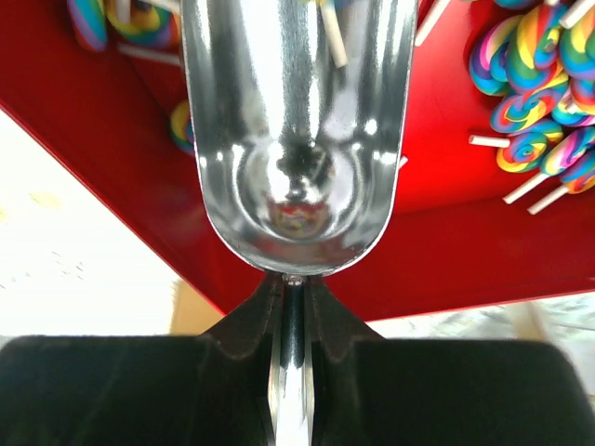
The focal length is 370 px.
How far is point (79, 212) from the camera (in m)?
0.187
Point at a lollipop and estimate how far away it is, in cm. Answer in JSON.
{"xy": [577, 180], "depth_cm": 13.1}
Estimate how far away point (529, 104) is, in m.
0.111
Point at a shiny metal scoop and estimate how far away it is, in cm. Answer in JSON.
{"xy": [298, 135], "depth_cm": 10.5}
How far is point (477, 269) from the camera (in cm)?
14.4
